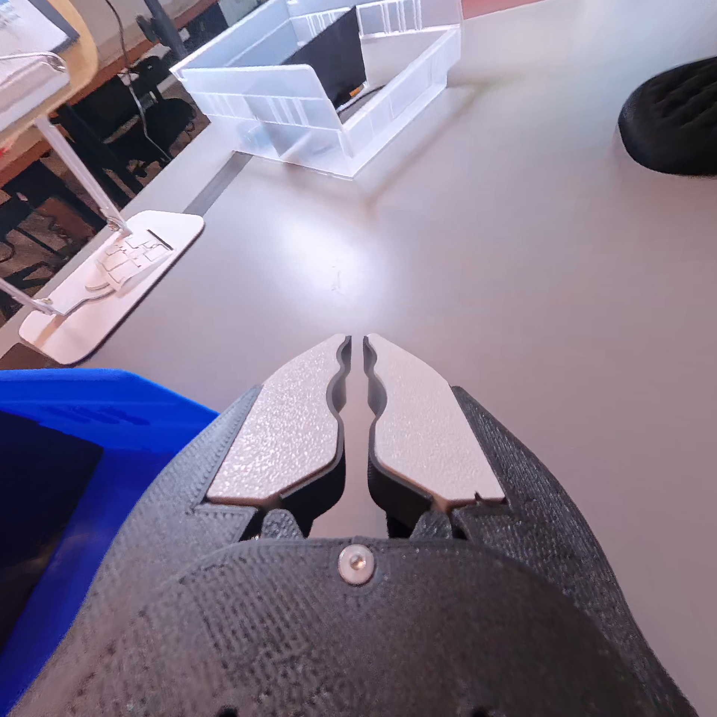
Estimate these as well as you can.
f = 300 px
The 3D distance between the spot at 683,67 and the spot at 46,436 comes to 55.6 cm.
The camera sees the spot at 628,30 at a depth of 32.7 cm.
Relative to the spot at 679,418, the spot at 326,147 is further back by 17.1 cm.
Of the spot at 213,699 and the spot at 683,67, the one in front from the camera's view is the spot at 213,699.
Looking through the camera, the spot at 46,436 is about 20.1 cm away.
